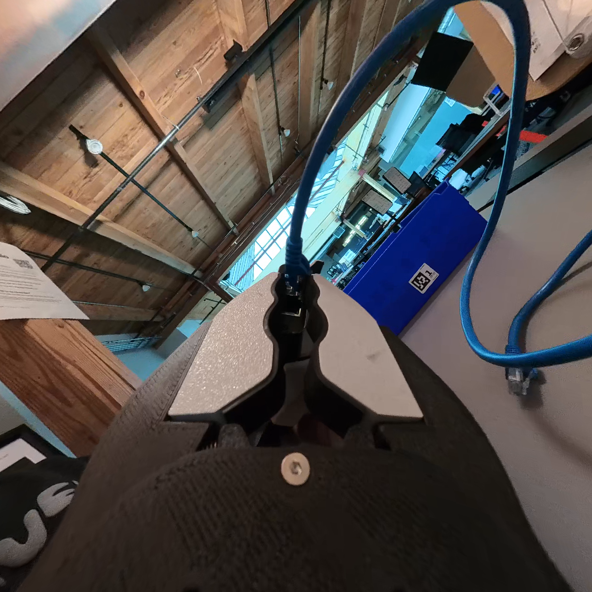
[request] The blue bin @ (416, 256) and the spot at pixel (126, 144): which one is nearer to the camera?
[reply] Should be the blue bin @ (416, 256).
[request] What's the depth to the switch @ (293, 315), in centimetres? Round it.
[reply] 13 centimetres or so.
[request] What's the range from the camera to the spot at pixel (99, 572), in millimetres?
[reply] 38 millimetres from the camera.
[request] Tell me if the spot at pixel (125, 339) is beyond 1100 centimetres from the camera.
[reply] no
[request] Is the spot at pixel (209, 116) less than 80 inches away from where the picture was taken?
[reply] no
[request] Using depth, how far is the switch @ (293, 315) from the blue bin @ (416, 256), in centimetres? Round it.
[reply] approx 33 centimetres
